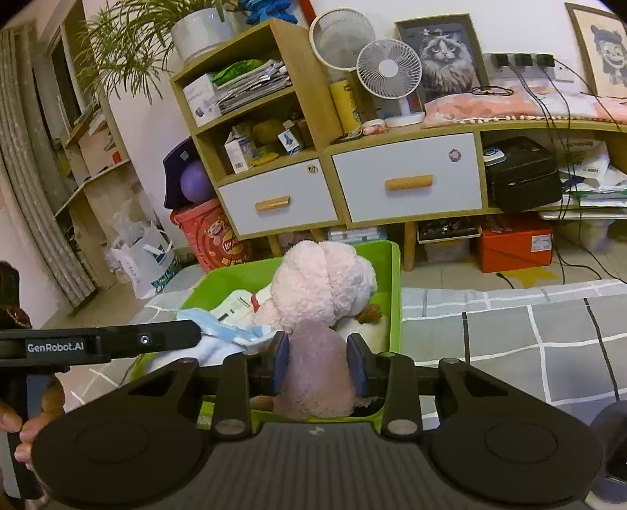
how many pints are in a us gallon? 8 pints
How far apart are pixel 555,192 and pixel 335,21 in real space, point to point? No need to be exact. 79 cm
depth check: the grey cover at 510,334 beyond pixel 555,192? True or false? False
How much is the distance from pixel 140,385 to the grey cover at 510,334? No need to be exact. 28 cm
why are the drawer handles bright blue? they aren't, they're a yellowish wood colour
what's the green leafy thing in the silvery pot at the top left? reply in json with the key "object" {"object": "potted plant"}
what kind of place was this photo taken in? it's a lived-in room with a cabinet along the wall and a checked cloth spread out in front.
